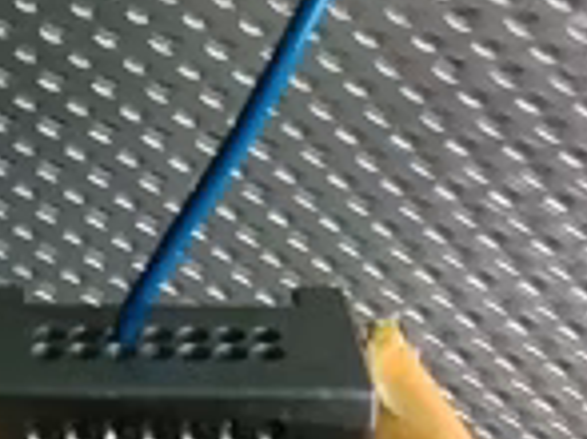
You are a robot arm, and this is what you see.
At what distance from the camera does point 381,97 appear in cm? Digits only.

43.6

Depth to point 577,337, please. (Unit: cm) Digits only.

50.1

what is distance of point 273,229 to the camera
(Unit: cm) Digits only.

47.0

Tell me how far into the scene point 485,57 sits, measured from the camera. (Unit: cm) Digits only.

42.8

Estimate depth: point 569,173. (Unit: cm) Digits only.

45.5

